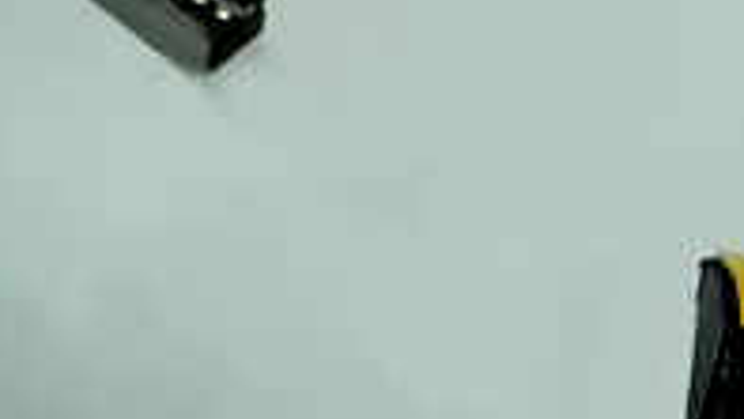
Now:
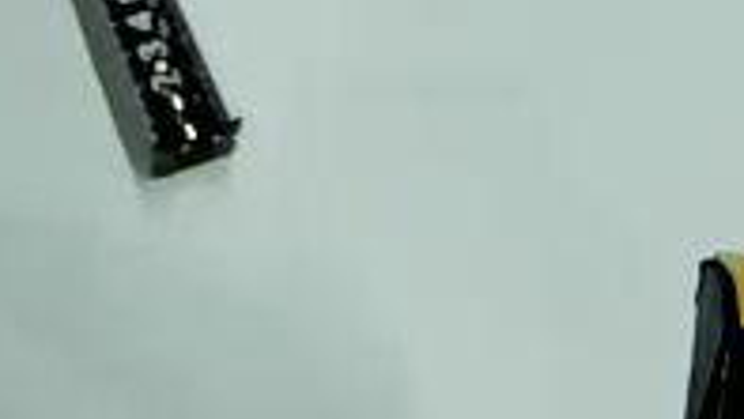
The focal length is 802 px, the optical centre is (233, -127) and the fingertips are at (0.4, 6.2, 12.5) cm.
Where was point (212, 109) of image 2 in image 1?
out of view
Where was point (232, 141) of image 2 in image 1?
[261, 11]
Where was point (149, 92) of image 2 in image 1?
[174, 0]
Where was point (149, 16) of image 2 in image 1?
out of view
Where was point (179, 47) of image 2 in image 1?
out of view
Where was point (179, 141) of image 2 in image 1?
[219, 26]
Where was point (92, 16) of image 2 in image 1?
out of view
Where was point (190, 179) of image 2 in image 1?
[238, 59]
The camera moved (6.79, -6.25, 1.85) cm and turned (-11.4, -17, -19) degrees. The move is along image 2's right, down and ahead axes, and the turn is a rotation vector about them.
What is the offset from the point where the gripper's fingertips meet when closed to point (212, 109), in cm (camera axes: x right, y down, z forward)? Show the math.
Match in image 1: out of view, so can't triangulate
Depth ~ 20.6 cm
Right of the camera ~ -0.5 cm
Down from the camera ~ 6.3 cm
From the fingertips = (right, down, depth) - fingertips = (-0.5, 6.3, 20.6) - (0.4, 6.2, 12.5) = (-0.9, 0.1, 8.1) cm
Is that point where the fingertips would close? no
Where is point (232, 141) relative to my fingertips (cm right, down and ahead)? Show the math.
Match in image 1: (261, 11)
Lens distortion: small
With the camera's turn undone = (261, 11) rotated by (11.4, 17, 19) degrees = (480, -103)
Disparity in x = 480 - 232 = 248 px
Pixels from centre = 480 - 233 = 247 px
Depth = (focal length * move right - pixels from centre * move ahead) / disparity = (802 * 6.79 - 247 * 1.85) / 248 = (5445.58 - 456.95) / 248 = 4988.63 / 248 = 20.1 cm
Right of the camera ~ 0.0 cm
Down from the camera ~ 7.0 cm
From the fingertips = (right, down, depth) - fingertips = (0.0, 7.0, 20.1) - (0.4, 6.2, 12.5) = (-0.4, 0.8, 7.6) cm
Is that point where the fingertips would close? no
